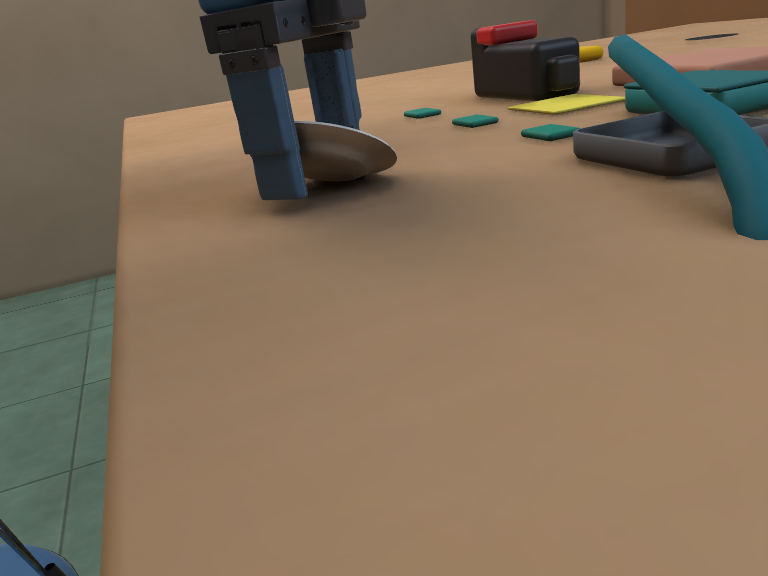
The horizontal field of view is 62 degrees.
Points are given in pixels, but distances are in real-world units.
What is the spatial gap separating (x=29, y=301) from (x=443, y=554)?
2.959 metres

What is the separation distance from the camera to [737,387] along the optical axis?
155 millimetres

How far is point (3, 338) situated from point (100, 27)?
4.195ft

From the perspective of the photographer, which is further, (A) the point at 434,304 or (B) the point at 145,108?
(B) the point at 145,108

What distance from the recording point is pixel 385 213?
0.347 metres

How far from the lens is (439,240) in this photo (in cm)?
29.1

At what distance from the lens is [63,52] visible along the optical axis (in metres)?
2.548

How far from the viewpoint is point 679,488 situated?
0.415 ft

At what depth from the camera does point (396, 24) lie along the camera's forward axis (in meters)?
2.987

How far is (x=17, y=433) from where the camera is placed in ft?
5.495

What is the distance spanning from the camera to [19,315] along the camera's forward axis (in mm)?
2528

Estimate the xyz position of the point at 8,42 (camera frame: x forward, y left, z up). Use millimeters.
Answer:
(2474, 1454, 951)

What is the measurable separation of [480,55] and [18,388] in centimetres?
178.3

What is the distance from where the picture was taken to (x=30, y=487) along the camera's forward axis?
56.84 inches

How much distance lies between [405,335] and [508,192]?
0.569ft

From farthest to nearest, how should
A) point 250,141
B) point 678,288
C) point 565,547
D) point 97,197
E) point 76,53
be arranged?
1. point 97,197
2. point 76,53
3. point 250,141
4. point 678,288
5. point 565,547

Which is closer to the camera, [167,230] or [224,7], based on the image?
[224,7]

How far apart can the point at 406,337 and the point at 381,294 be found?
0.130 feet

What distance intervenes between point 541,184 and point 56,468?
1.506 m

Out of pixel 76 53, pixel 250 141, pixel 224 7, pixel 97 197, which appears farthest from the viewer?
pixel 97 197

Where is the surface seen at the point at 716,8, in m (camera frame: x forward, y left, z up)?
(1.695, -0.883, 0.742)

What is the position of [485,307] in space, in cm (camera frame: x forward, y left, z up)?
(21.8, -3.5, -0.7)

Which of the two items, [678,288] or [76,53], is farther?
[76,53]
